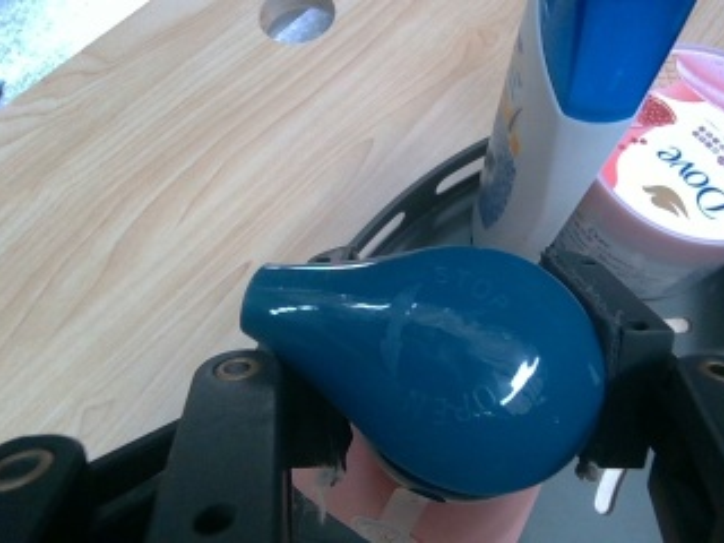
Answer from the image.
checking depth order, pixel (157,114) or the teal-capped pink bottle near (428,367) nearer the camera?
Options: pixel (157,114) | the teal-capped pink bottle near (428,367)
the teal-capped pink bottle near (428,367)
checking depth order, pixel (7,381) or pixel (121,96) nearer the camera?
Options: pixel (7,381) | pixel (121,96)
pixel (7,381)
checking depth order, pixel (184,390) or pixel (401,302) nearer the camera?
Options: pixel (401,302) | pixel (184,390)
pixel (401,302)
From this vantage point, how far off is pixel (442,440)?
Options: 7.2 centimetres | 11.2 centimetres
7.2 centimetres
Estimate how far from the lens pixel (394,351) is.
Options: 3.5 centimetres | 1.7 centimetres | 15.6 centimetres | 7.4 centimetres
7.4 centimetres
